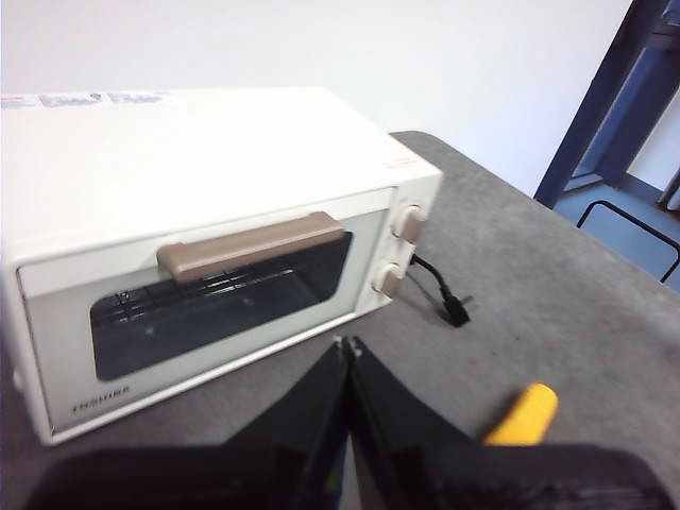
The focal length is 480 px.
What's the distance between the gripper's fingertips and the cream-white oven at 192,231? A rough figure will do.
9 inches, roughly.
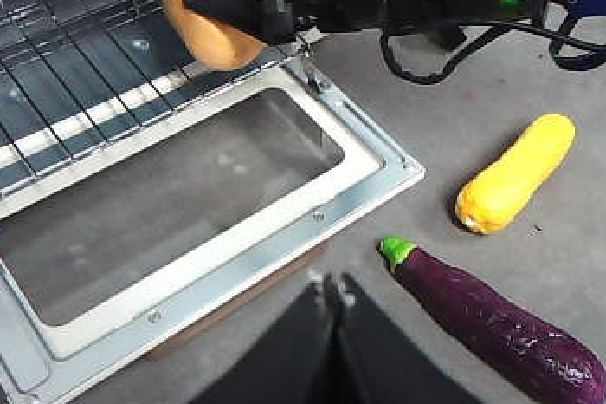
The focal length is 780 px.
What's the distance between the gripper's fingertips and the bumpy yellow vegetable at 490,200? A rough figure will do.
17 inches, roughly.
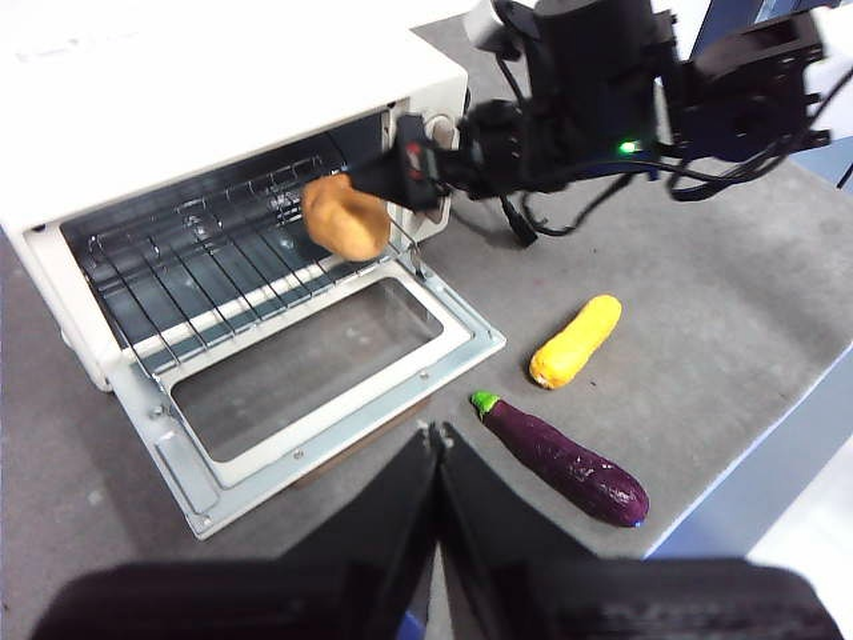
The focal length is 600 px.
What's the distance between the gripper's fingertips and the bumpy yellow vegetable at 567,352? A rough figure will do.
17 inches, roughly.
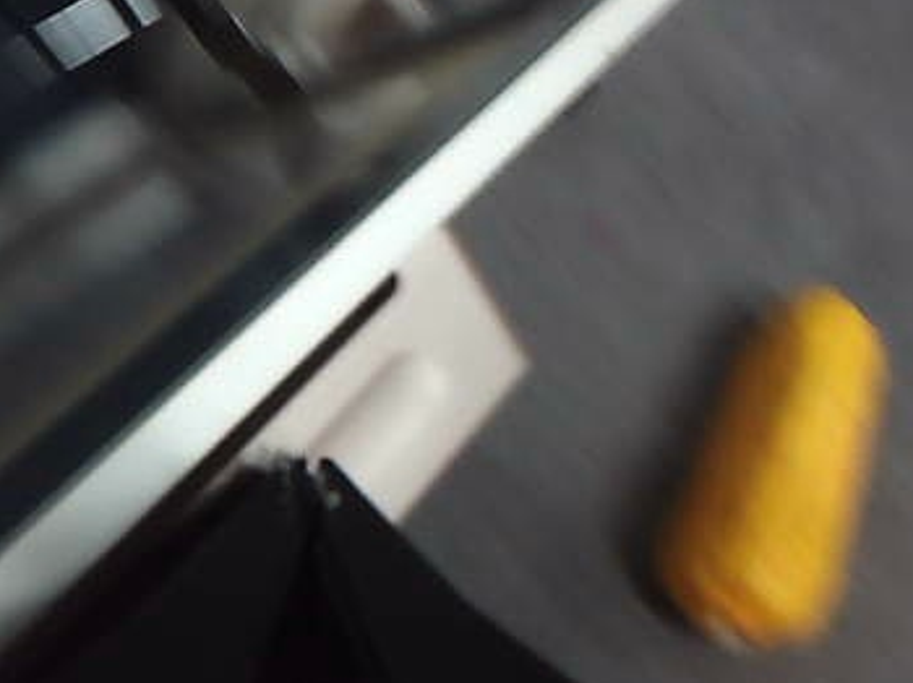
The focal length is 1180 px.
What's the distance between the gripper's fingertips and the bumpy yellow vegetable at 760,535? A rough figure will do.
9 inches, roughly.
